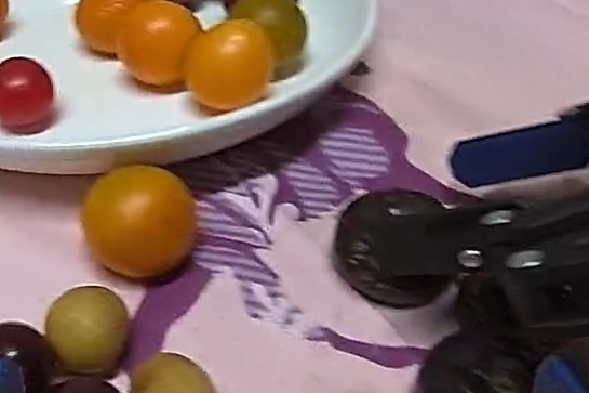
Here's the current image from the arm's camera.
from the camera's view, the red cherry tomato at (18, 88) is, relative to the orange tomato at (138, 210), on the left.
In this shot, the vertical image direction of the orange tomato at (138, 210) with respect to the red cherry tomato at (18, 88) is down.
